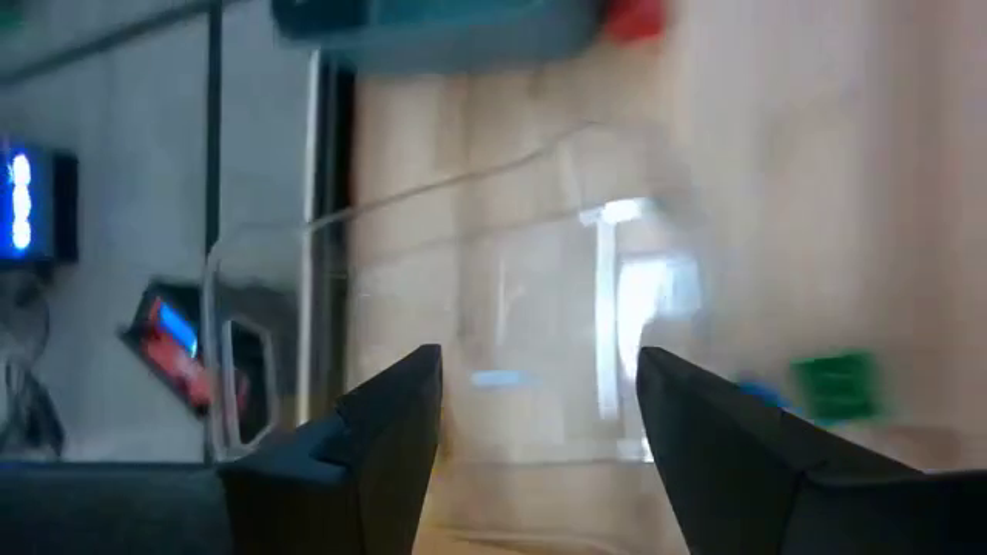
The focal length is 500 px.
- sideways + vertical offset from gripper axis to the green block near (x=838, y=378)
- 139 mm to the right and 58 mm down.
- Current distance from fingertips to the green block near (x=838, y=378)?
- Approximately 178 mm.
